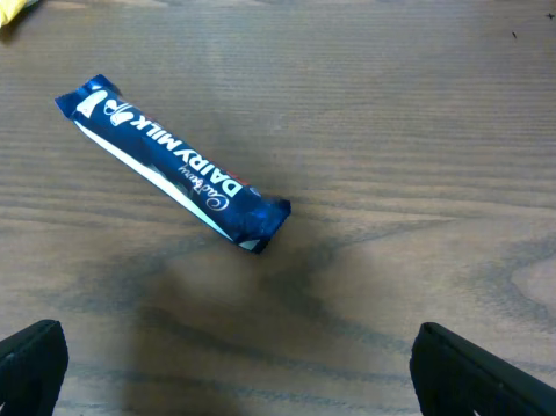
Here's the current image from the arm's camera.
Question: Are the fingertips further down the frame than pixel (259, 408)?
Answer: no

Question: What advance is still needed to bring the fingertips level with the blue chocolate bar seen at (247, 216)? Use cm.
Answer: 10 centimeters

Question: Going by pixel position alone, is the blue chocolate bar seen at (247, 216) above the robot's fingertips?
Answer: yes

